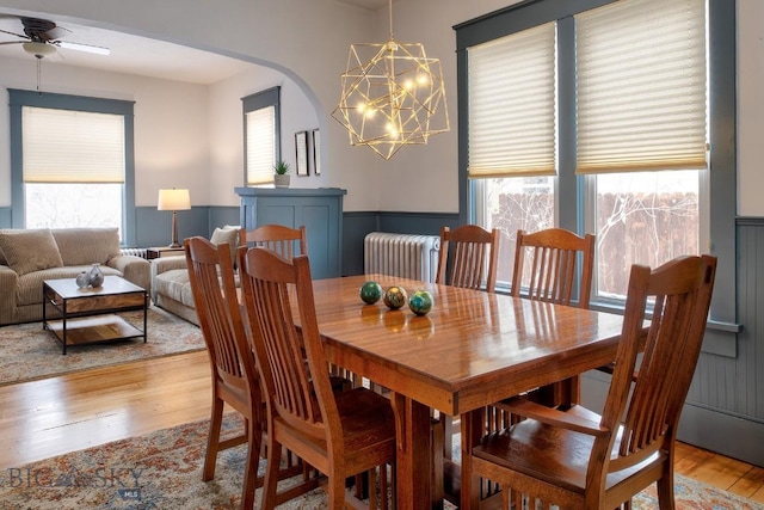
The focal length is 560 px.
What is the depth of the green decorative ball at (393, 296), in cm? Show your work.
Endpoints: (382, 297), (407, 297)
Actual size ≈ 9.8 cm
Size in pixels = 407 - 382 = 25 px
Depth = focal length * actual size / size in pixels = 560 * 9.8 / 25 = 219.5 cm
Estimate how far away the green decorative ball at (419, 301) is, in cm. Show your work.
Endpoints: (420, 290), (420, 316)
Actual size ≈ 9.8 cm
Size in pixels = 316 - 290 = 26 px
Depth = focal length * actual size / size in pixels = 560 * 9.8 / 26 = 211.1 cm
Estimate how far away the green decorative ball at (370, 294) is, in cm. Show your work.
Endpoints: (370, 281), (370, 305)
Actual size ≈ 9.8 cm
Size in pixels = 305 - 281 = 24 px
Depth = focal length * actual size / size in pixels = 560 * 9.8 / 24 = 228.7 cm
